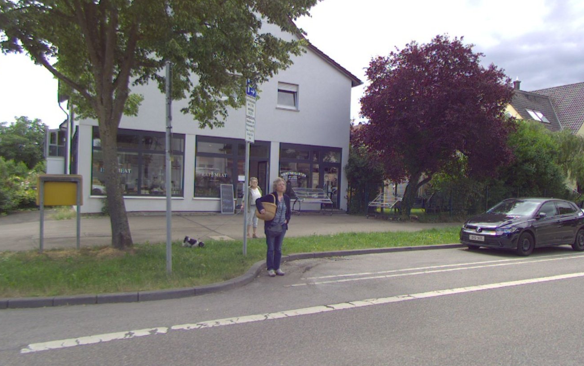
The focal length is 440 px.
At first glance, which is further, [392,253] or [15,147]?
[15,147]

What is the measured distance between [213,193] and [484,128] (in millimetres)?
11714

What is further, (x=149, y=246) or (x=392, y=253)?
(x=392, y=253)

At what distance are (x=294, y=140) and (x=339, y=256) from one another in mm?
10970

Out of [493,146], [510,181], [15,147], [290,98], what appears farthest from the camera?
[15,147]

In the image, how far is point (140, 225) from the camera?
13.1m

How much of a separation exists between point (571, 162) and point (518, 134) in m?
5.33

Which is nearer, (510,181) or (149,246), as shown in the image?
(149,246)

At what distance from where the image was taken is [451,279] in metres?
7.49

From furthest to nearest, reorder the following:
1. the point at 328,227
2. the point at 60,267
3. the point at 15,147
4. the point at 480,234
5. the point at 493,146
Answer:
1. the point at 15,147
2. the point at 493,146
3. the point at 328,227
4. the point at 480,234
5. the point at 60,267

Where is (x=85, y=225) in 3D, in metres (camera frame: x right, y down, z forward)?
(-6.10, 1.20, 13.11)

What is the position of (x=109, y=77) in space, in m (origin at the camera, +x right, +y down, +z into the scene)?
(-3.86, -2.15, 9.44)

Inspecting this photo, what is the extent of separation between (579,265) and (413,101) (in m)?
10.5

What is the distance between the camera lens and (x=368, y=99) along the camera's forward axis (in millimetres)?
19536

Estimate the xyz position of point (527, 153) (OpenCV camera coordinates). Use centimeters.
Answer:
(1143, -135, 2119)

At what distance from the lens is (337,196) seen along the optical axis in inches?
836

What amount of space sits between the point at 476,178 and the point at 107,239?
18.0 m

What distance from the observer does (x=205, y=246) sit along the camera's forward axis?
9.78 metres

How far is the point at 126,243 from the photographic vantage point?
8976mm

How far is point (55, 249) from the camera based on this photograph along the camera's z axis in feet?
29.1

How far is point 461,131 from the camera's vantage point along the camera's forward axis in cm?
1732

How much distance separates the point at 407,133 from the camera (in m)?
19.4

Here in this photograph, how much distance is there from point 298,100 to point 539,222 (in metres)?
11.7
